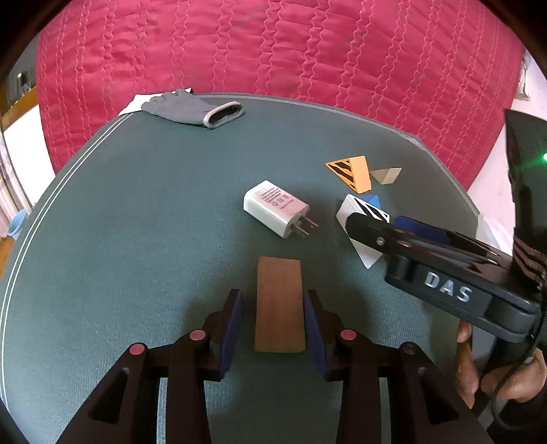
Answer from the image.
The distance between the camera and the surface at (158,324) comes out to 4.3 inches.
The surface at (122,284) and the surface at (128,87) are 19.9 inches apart.
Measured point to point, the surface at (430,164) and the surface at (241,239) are 18.1 inches apart.
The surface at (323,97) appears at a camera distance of 16.4 inches.
